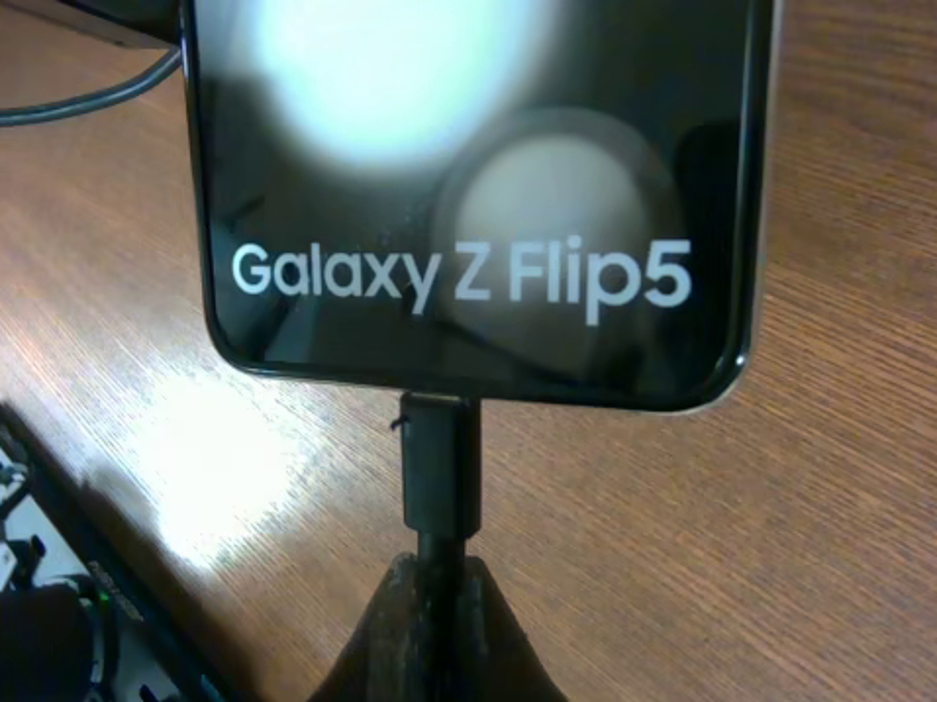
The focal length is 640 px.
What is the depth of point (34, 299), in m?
0.42
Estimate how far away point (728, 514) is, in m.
0.21
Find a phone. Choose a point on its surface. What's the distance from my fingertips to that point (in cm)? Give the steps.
Where the fingertips would meet: pixel (445, 585), depth ≈ 9.5 cm
Phone: pixel (481, 167), depth ≈ 6.9 cm
Forward = object depth - fingertip depth = 6.9 - 9.5 = -2.6 cm
Right of the fingertips ≈ 0.4 cm
Down from the fingertips ≈ -5.5 cm
Straight-line distance = sqrt(forward^2 + right^2 + down^2) = sqrt((-2.6)^2 + 0.4^2 + (-5.5)^2) = 6.1 cm
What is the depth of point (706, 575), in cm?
21.1
